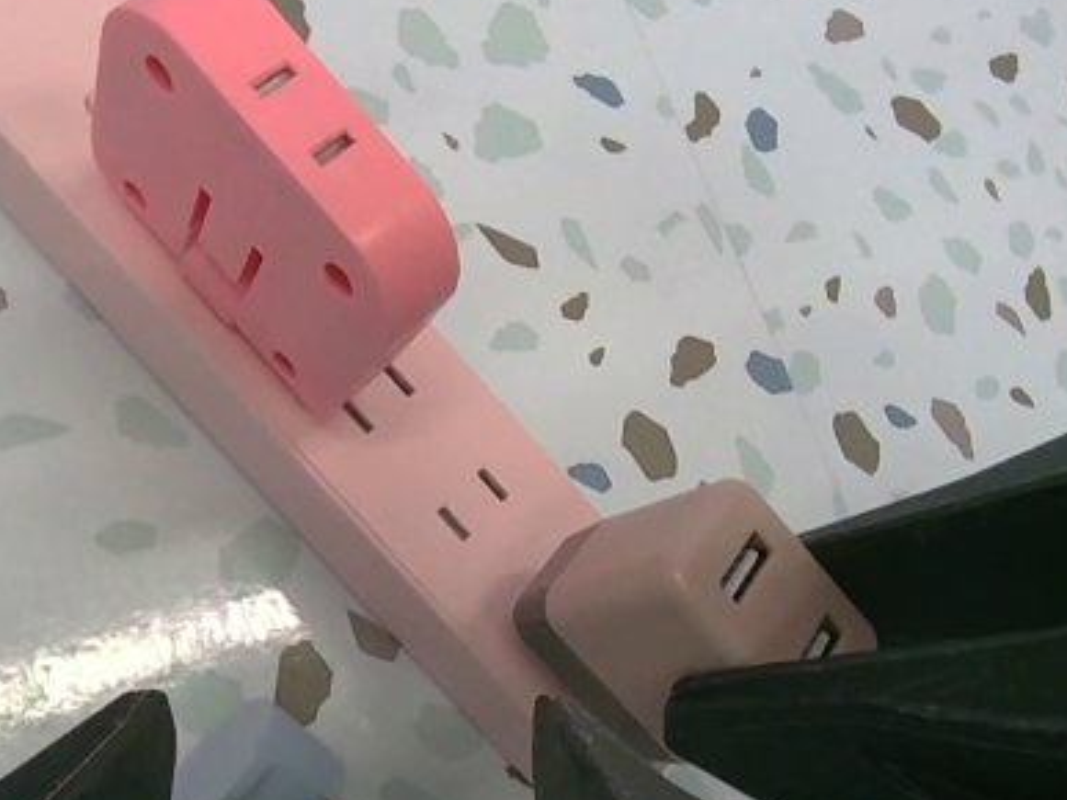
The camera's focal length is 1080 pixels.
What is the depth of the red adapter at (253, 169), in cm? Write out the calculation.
True size ≈ 6.3 cm
Opposite edges: (115, 8), (404, 345)
Apparent size = √((404 − 115)² + (345 − 8)²) = 444 px
Distance = focal length × true size / apparent size = 1080 × 6.3 / 444 = 15.3 cm
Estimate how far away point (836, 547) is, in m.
0.17
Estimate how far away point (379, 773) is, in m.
0.22
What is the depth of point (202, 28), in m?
0.15
